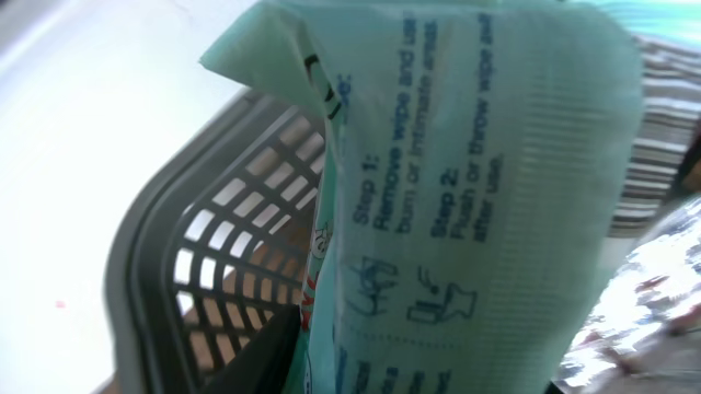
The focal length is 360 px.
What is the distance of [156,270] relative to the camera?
239 millimetres

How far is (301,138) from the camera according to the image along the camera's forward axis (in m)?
0.286

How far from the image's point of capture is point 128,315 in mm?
211

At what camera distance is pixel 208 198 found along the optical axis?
27.3 cm

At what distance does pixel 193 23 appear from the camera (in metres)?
0.327

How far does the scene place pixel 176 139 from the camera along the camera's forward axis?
0.388 m

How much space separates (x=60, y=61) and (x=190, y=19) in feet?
0.369

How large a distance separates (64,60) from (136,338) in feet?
0.826

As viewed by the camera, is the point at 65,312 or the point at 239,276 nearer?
the point at 239,276

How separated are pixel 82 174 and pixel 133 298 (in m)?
0.216

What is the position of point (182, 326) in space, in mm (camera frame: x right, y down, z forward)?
(-111, 84, 229)

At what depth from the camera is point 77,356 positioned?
19.85 inches

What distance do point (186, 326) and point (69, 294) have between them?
12.49 inches

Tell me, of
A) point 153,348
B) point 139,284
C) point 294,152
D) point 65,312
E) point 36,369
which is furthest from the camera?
point 36,369

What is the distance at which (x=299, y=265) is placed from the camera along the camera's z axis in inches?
14.26

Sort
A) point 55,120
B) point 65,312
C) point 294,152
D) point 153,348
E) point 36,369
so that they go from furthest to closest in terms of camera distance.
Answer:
1. point 36,369
2. point 65,312
3. point 55,120
4. point 294,152
5. point 153,348

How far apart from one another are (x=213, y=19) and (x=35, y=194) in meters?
0.246

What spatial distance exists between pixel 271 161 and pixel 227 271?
0.102 meters

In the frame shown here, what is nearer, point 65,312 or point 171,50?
point 171,50

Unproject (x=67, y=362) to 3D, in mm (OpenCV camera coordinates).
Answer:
(-408, 236, 502)

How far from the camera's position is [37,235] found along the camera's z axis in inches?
14.63

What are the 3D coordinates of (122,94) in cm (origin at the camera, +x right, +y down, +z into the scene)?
(-21.9, -9.8, 33.4)

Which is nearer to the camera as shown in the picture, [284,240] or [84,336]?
[284,240]
